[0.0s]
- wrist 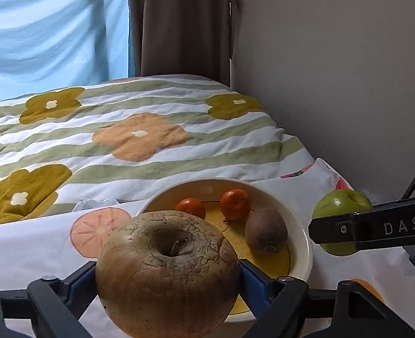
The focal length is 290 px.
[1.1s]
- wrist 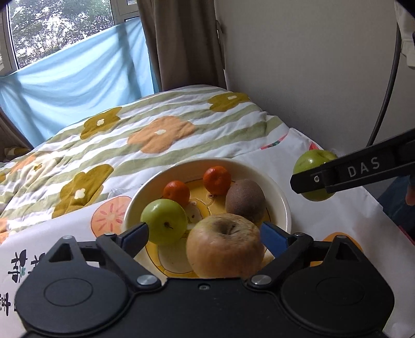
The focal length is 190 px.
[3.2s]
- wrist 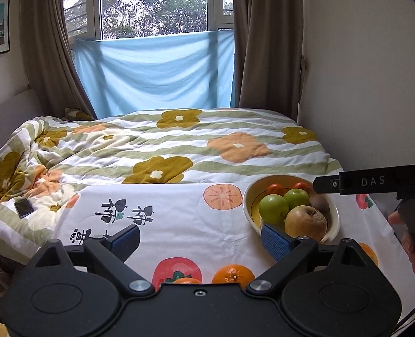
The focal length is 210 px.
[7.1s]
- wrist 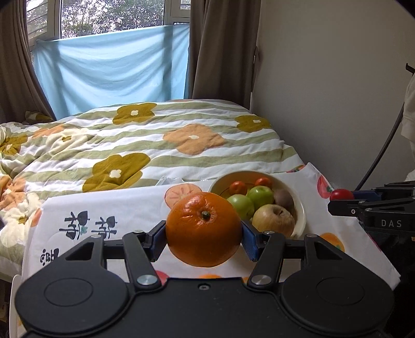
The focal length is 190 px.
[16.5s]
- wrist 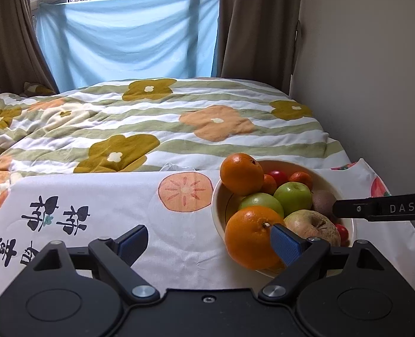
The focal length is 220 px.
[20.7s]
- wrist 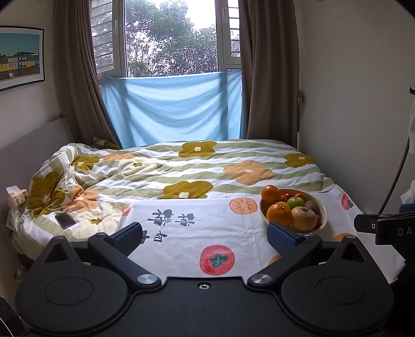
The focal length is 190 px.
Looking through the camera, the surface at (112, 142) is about 69 inches away.
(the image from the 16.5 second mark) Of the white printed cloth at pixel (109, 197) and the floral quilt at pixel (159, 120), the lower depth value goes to the white printed cloth.
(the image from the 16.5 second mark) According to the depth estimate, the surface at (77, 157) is 27 inches from the camera.
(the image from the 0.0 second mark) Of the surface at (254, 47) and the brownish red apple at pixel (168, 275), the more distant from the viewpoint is the surface at (254, 47).
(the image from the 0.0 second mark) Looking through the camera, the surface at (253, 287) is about 5 inches away.
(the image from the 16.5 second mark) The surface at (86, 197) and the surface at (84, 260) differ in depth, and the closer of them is the surface at (84, 260).
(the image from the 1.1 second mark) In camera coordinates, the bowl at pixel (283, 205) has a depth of 9 inches.
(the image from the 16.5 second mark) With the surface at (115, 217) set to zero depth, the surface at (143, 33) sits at 38 inches.
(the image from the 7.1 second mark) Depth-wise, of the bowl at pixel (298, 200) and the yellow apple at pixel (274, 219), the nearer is the yellow apple.
